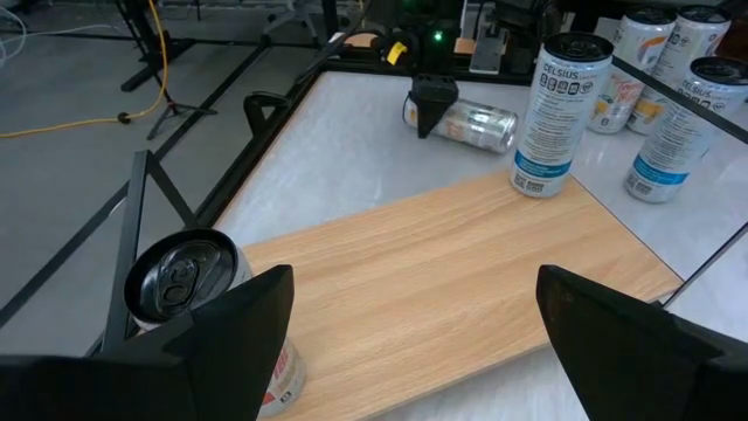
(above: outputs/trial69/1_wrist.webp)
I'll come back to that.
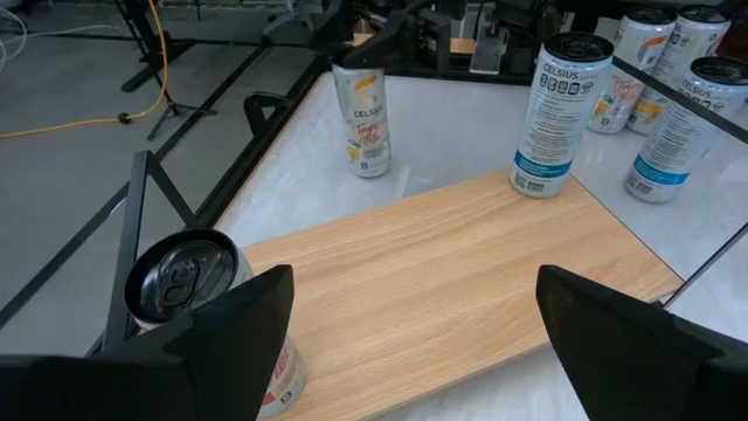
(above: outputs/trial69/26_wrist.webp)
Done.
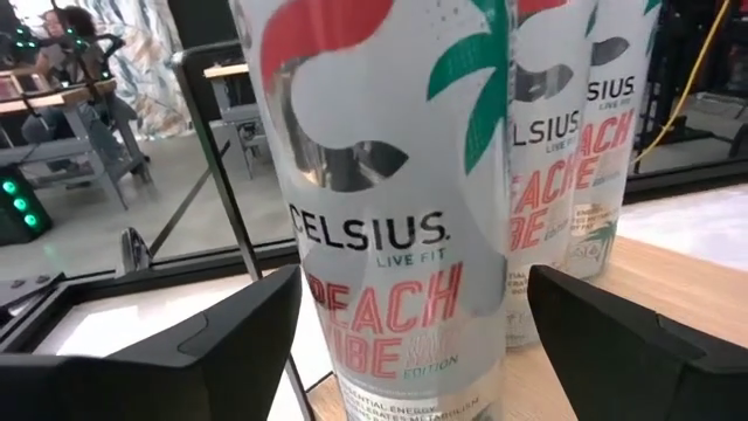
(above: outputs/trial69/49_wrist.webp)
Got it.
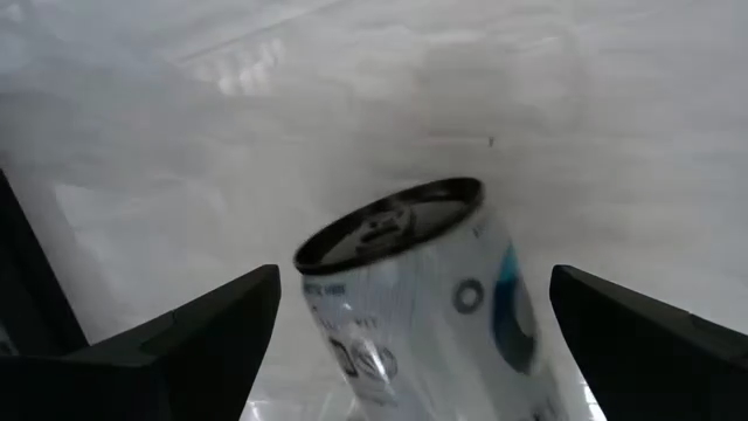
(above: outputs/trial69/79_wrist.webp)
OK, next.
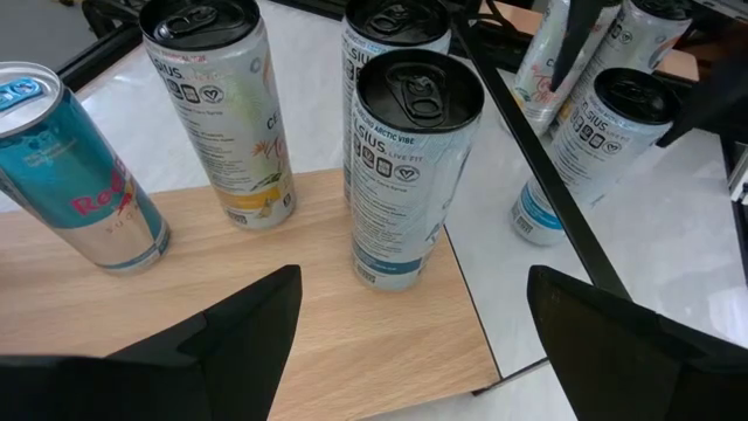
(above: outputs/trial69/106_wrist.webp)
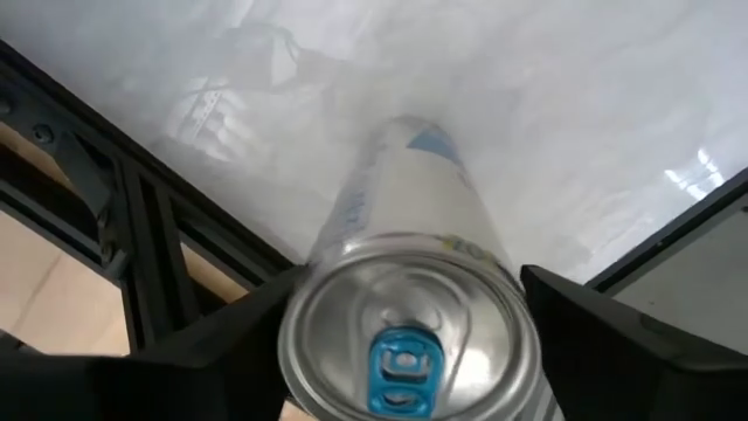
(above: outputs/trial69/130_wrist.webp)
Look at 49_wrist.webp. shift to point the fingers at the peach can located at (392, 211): 0.007 meters left and 0.031 meters up
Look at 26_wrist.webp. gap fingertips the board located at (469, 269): 0.263 meters
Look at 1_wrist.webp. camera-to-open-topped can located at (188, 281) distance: 0.183 meters
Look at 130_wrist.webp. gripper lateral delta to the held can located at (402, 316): 0.005 meters left
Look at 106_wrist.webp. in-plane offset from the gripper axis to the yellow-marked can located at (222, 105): 0.089 meters left and 0.042 meters up
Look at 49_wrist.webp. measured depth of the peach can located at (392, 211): 0.073 meters
